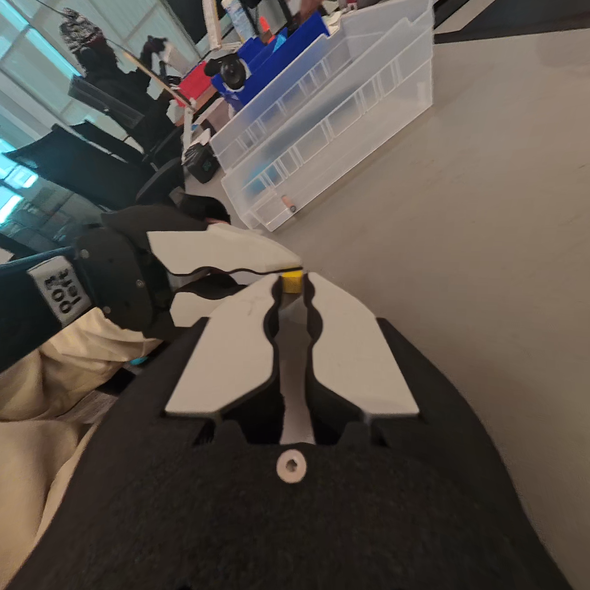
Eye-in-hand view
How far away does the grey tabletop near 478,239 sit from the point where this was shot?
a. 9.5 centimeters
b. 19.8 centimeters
b
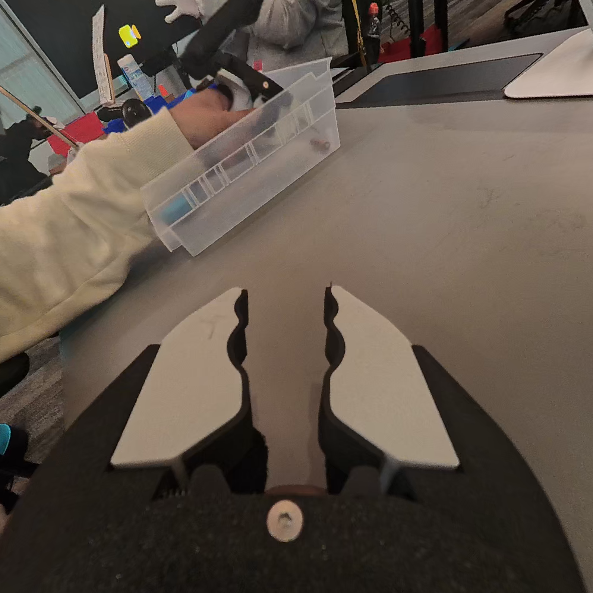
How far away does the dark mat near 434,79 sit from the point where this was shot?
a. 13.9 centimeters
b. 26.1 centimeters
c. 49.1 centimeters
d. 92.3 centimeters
c
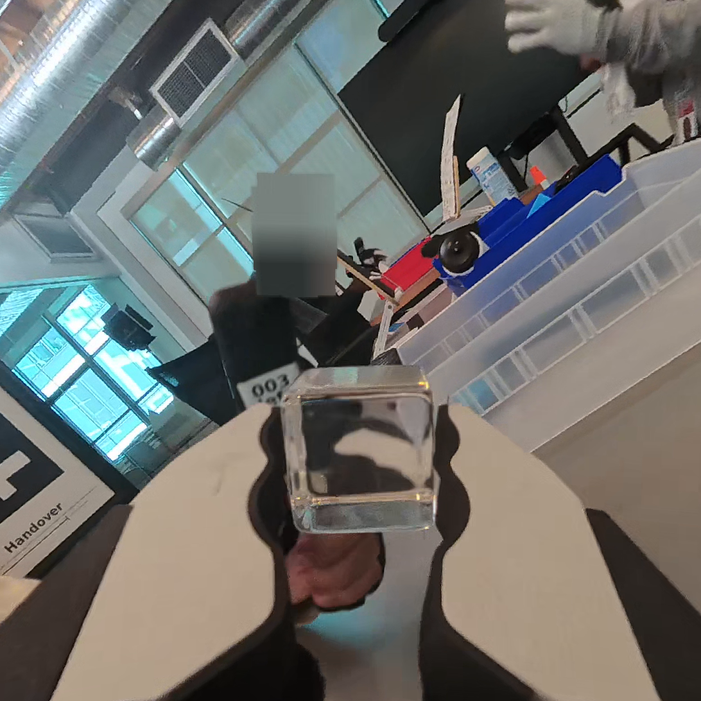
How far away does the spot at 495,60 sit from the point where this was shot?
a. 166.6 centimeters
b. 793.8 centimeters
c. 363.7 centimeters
c
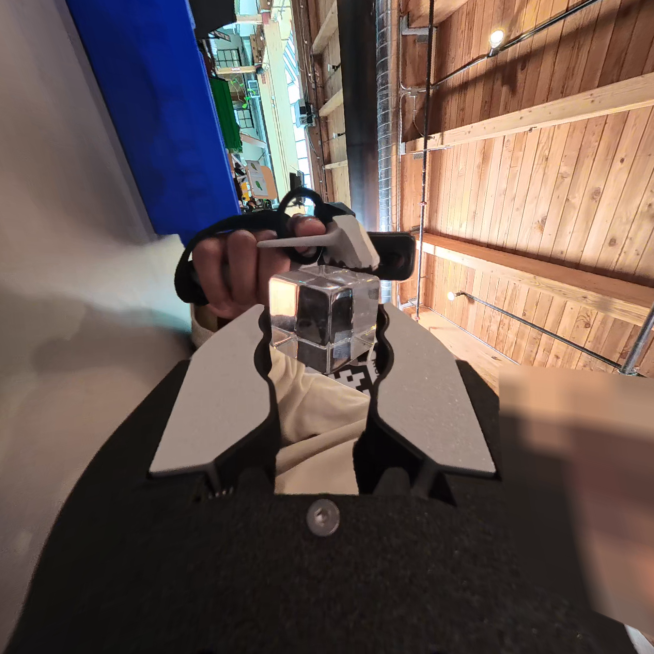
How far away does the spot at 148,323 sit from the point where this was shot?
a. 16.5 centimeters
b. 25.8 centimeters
b
